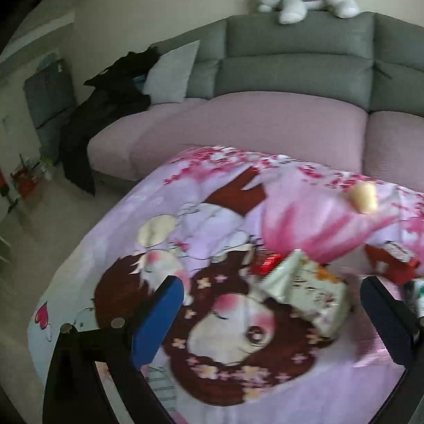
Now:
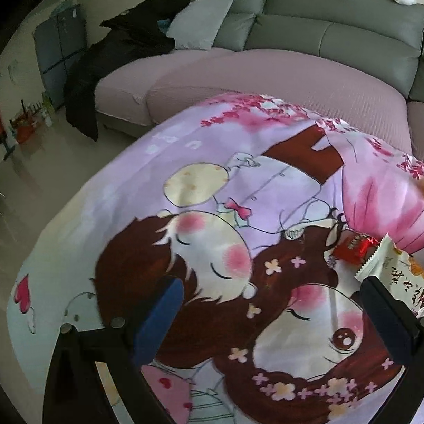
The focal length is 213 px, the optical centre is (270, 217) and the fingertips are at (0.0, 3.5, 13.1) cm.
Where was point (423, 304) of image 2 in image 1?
[328, 305]
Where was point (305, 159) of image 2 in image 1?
[234, 199]
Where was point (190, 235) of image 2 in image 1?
[152, 266]
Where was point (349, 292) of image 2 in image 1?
[261, 299]
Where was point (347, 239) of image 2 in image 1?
[261, 257]
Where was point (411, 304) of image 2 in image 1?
[313, 305]
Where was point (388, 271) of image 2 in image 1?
[292, 279]
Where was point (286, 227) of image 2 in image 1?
[214, 254]
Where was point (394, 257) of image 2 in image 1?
[300, 267]
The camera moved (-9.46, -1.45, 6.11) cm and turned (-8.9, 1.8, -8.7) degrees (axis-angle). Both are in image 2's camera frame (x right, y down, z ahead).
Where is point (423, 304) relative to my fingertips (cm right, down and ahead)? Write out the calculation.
In image 1: (328, 305)
Lens distortion: too large to triangulate
Estimated depth ≈ 13.8 cm
Right of the camera ≈ 13.3 cm
Down from the camera ≈ 7.5 cm
Offset = (right, down, depth) - fingertips = (13.3, 7.5, 13.8) - (0.0, 3.5, 13.1) = (13.3, 4.0, 0.7) cm
Between the fingers? no
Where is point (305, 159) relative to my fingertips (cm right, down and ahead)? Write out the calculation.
In image 1: (234, 199)
Lens distortion: small
Without the rotation = (234, 199) rotated by (8.9, -1.8, 8.7) degrees = (232, 159)
Parallax in x = 232 - 305 = -73 px
Pixels from centre = 232 - 270 = -38 px
Depth = (focal length · move right - pixels from centre · move ahead) / parallax = (213 · (-9.46) - (-38) · 6.11) / (-73) = (-2014.98 - (-232.18)) / (-73) = -1782.8 / (-73) = 24.4 cm
Right of the camera ≈ 4.2 cm
Down from the camera ≈ -7.0 cm
Offset = (right, down, depth) - fingertips = (4.2, -7.0, 24.4) - (0.0, 3.5, 13.1) = (4.2, -10.5, 11.3) cm
Between the fingers? no
